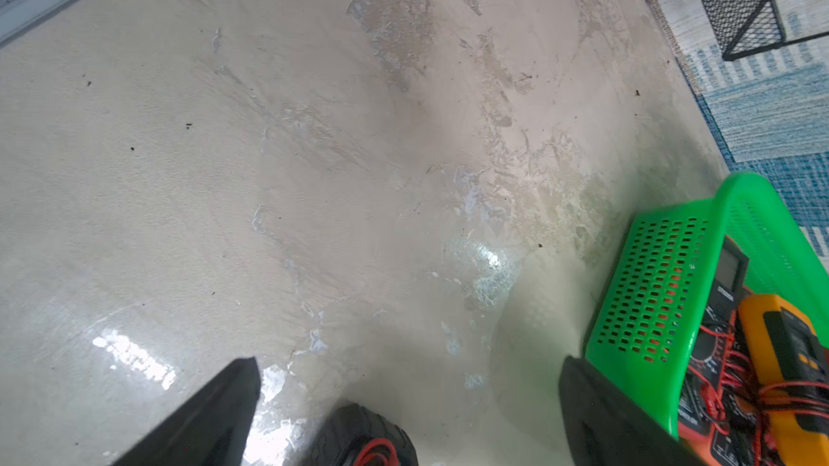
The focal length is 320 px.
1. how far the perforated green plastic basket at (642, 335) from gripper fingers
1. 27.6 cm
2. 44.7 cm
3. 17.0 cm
1
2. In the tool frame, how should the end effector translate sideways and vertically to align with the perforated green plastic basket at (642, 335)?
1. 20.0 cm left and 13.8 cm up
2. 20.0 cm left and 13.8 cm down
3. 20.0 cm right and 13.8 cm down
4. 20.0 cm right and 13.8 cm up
3
